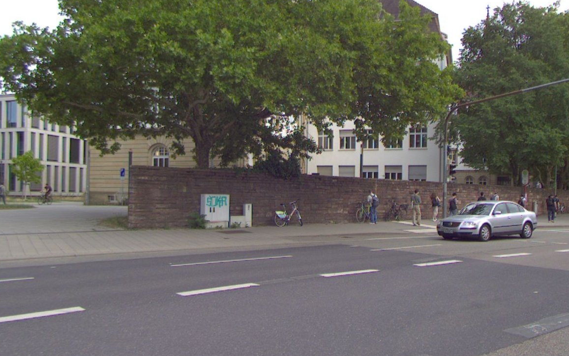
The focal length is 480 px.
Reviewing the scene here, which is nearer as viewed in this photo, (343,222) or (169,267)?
(169,267)

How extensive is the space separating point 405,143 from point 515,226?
29072 millimetres

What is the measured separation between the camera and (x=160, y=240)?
46.8 ft

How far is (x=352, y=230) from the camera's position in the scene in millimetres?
19208

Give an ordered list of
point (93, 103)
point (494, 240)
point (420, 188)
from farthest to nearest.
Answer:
point (420, 188) > point (93, 103) > point (494, 240)

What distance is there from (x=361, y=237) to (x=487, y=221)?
510 centimetres

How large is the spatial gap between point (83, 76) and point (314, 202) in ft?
38.3

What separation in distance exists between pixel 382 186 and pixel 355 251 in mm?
15918

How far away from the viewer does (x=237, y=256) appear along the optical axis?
1088cm

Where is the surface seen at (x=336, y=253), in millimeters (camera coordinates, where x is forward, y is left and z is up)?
(11360, -1233, -1726)

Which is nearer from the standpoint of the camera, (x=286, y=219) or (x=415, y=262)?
(x=415, y=262)

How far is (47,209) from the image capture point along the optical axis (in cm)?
2259

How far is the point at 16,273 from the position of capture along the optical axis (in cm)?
846

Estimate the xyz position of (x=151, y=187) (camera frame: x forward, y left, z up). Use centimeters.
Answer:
(1845, 510, -35)

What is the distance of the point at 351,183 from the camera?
83.6 ft

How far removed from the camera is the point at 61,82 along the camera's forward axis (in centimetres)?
2045

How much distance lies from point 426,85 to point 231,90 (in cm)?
1014

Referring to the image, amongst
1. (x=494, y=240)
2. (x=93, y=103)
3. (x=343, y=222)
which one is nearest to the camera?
(x=494, y=240)

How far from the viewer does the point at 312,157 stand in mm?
49972

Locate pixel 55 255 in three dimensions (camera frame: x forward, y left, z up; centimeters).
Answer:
(1095, 521, -170)

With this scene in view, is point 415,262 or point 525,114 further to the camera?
point 525,114

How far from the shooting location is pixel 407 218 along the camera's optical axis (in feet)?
82.1

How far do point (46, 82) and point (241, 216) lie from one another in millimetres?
9347
